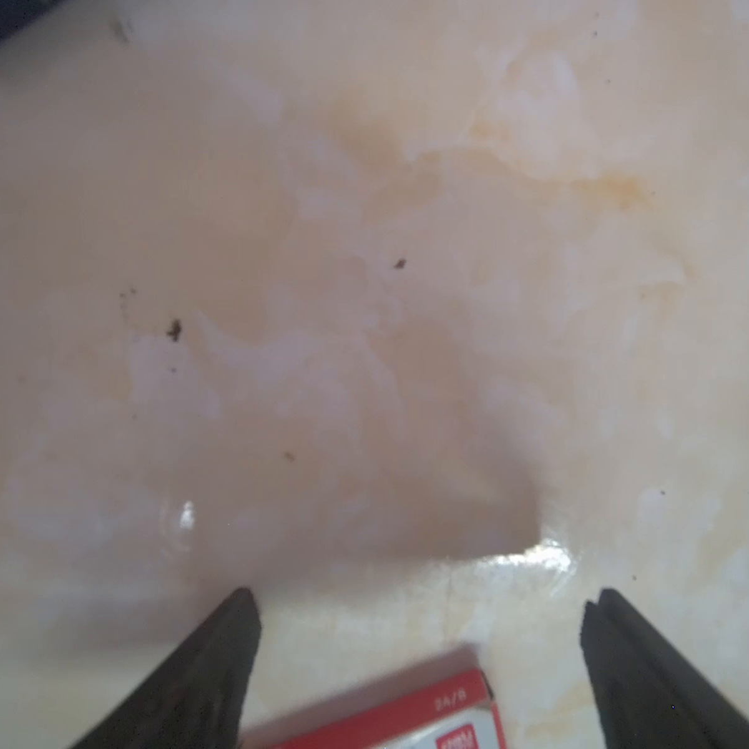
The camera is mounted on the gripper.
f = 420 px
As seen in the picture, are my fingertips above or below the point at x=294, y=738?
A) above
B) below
A) above

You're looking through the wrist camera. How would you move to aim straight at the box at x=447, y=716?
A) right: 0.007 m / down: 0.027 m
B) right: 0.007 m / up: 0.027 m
A) right: 0.007 m / down: 0.027 m

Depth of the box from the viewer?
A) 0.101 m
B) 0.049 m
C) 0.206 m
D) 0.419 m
A) 0.101 m

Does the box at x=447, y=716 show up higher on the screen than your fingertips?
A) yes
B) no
B) no

